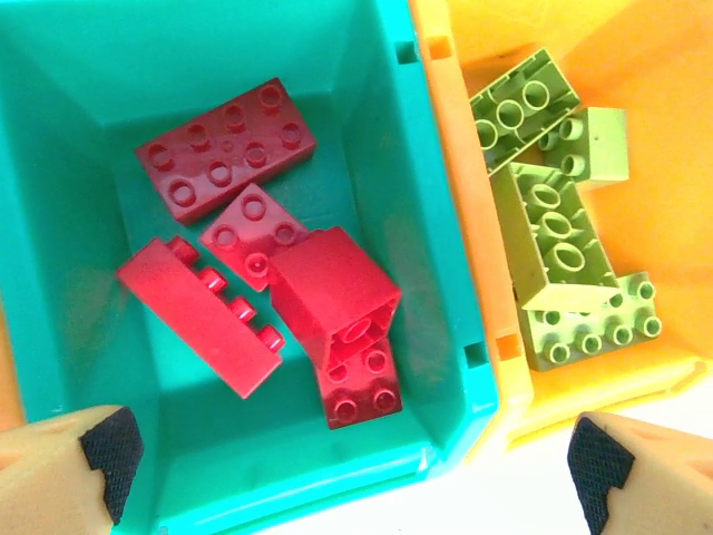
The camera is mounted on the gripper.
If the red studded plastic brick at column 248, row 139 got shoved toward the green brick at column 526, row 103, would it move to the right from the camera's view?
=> Yes
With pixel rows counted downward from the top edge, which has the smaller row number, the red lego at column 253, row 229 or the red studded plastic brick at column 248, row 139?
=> The red studded plastic brick
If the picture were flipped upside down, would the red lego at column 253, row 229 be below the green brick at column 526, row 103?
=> No
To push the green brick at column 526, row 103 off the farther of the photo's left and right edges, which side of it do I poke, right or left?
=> Right
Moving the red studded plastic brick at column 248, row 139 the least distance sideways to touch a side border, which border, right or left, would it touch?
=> Left
